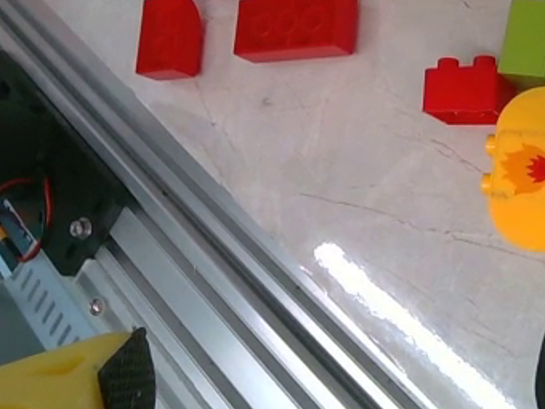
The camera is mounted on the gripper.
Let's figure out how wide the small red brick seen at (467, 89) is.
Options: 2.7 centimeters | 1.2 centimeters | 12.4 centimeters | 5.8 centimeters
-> 2.7 centimeters
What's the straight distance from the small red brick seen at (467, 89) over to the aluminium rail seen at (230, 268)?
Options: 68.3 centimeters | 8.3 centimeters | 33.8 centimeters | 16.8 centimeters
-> 16.8 centimeters
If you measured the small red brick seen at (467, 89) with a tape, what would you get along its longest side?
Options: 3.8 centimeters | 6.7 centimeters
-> 3.8 centimeters
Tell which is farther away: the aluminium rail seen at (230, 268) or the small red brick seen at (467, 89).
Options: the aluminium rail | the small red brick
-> the aluminium rail
